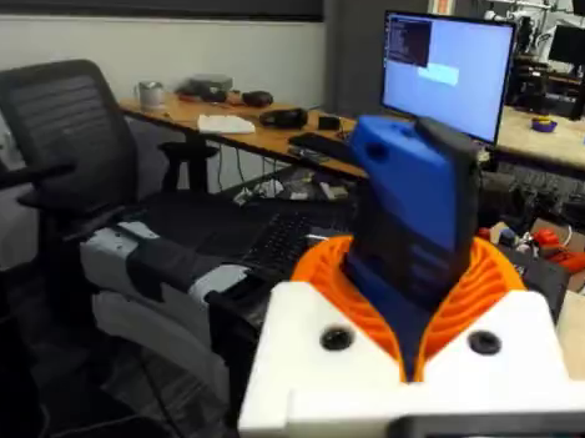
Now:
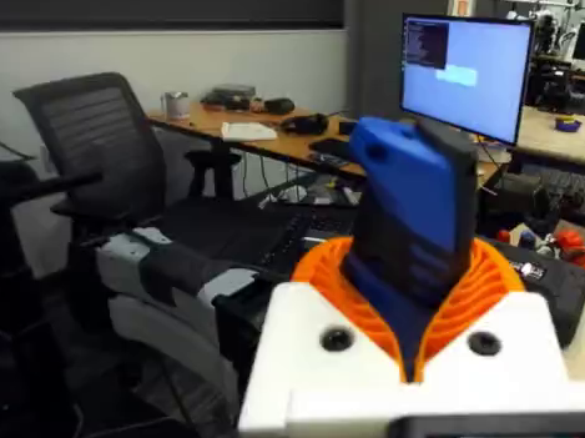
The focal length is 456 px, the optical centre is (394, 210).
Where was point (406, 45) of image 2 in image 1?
[387, 42]
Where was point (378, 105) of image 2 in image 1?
[357, 101]
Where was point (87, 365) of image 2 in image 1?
[54, 361]
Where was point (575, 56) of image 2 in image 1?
[551, 57]
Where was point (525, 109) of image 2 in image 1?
[505, 109]
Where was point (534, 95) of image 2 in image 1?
[511, 95]
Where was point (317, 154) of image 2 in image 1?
[297, 148]
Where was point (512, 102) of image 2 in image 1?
[492, 102]
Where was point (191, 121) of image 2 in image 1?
[166, 112]
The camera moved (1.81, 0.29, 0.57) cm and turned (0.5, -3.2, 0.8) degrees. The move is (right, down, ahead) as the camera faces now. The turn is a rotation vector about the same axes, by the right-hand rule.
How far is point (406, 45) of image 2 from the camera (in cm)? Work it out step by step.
Match in image 1: (387, 42)
Lens distortion: small
With the camera's turn undone = (387, 42) rotated by (-0.5, 3.2, -0.8) degrees = (410, 46)
Shift in x = 410 - 406 = 4 px, too small to triangulate
Depth: about 169.1 cm
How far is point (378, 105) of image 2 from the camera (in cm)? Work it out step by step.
Match in image 1: (357, 101)
Lens distortion: small
With the camera's turn undone = (357, 101) rotated by (-0.5, 3.2, -0.8) degrees = (381, 106)
Shift in x = 381 - 378 = 3 px, too small to triangulate
Depth: about 333.8 cm
